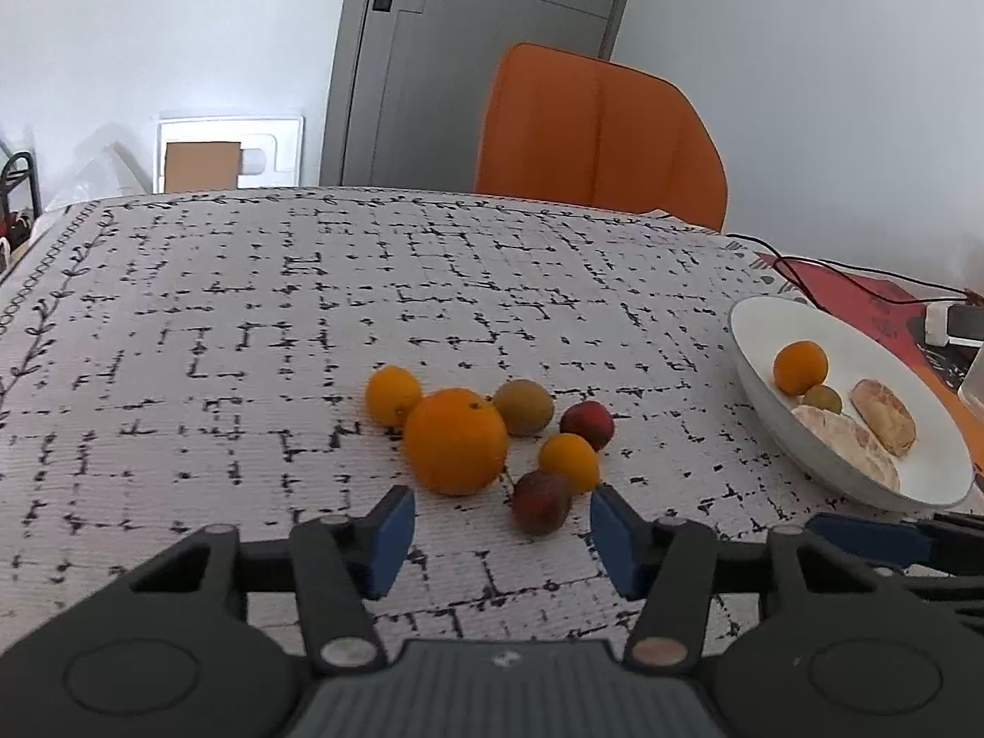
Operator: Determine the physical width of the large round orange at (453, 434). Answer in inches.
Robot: 1.5
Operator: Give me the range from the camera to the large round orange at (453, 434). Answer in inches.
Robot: 7.7
